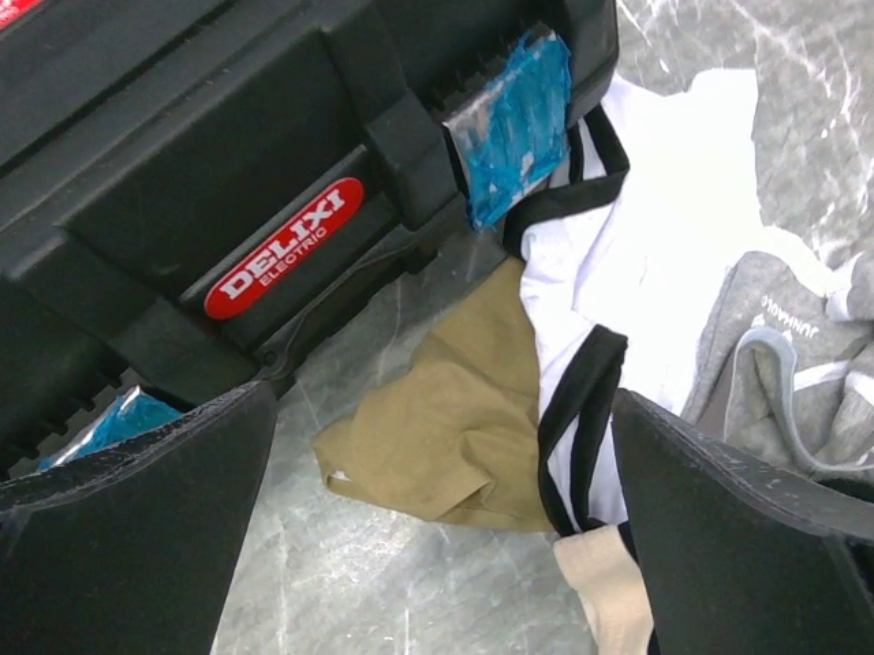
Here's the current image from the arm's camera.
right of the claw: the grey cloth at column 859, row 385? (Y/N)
Y
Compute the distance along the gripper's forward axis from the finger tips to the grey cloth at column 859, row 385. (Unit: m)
0.096
